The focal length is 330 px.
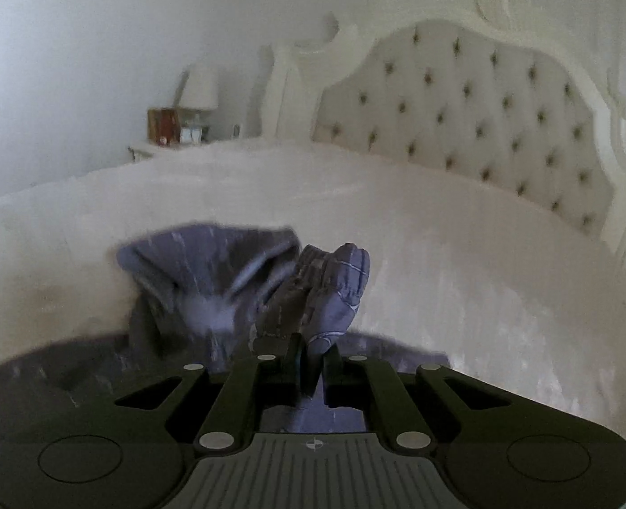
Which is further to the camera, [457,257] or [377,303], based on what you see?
[457,257]

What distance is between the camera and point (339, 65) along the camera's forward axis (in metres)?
1.185

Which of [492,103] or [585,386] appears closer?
[585,386]

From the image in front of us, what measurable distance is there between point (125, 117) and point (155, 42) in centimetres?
39.0

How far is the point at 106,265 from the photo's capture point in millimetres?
398

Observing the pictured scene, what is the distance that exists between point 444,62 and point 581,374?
1077 mm

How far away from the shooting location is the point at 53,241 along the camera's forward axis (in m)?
0.407

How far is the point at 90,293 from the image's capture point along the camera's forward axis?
0.343 meters

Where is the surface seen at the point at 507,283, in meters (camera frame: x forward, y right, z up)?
(0.576, 0.382, -0.054)

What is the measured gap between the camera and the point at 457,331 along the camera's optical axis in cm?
43.0

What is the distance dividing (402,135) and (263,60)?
2.479 feet

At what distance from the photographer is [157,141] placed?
55.09 inches

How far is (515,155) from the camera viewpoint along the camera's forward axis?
0.968 meters

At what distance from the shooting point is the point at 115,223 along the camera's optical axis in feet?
1.634

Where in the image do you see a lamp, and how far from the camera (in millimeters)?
[202,88], 1403 millimeters

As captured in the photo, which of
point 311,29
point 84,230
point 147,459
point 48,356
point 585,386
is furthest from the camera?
point 311,29

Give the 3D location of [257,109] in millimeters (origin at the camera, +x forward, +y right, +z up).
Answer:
(1457, -261, 686)

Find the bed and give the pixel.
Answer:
(430,218)

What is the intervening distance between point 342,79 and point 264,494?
1.376 m
